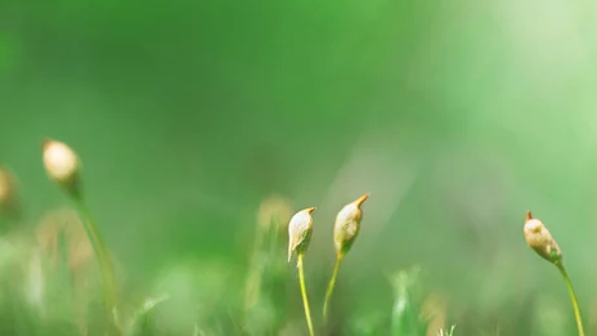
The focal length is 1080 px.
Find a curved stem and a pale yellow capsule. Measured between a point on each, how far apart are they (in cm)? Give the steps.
Curved stem: pixel (101, 256), depth ≈ 9.9 cm
Pale yellow capsule: pixel (348, 225), depth ≈ 8.3 cm
Difference in the image plane ≈ 2.3 cm
Depth difference = 9.9 − 8.3 = 1.6 cm
Straight-line distance = √(difference in the image plane² + depth difference²) = √(2.3² + 1.6²) = 2.8 cm
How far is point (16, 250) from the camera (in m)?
0.10
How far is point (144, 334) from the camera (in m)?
0.08
